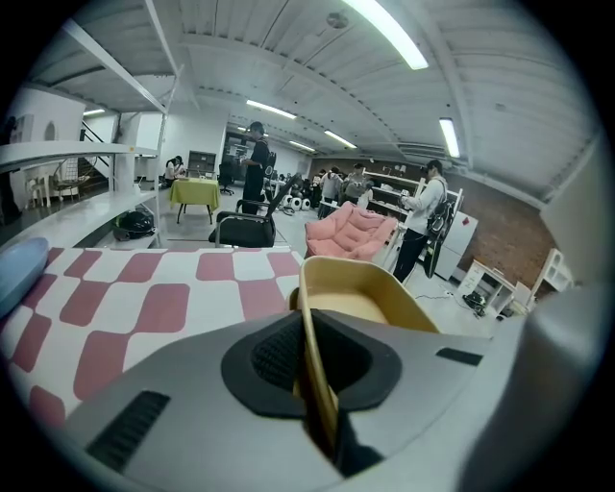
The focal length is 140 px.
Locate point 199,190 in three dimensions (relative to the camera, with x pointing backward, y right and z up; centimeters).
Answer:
(-181.0, -156.4, 74.4)

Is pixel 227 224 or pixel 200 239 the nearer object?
pixel 227 224

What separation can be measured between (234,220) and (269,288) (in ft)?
3.843

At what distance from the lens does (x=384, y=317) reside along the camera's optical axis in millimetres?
144

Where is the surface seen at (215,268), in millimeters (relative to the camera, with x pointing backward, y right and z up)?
(-233, -159, -50)

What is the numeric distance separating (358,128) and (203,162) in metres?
4.853

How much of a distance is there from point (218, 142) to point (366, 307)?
557.7 centimetres

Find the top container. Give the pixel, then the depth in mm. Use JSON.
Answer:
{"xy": [357, 289], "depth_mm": 165}

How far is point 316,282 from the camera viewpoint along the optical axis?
0.155 meters

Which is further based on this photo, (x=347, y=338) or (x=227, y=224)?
(x=227, y=224)

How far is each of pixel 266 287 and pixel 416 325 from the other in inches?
8.42

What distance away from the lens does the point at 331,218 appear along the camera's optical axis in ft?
5.161

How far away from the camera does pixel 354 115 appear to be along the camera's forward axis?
2.797 m

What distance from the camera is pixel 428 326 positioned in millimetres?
109

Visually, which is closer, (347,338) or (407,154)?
(347,338)

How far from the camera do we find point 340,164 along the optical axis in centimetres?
518.5

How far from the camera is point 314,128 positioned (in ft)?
13.055

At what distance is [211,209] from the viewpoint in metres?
2.010
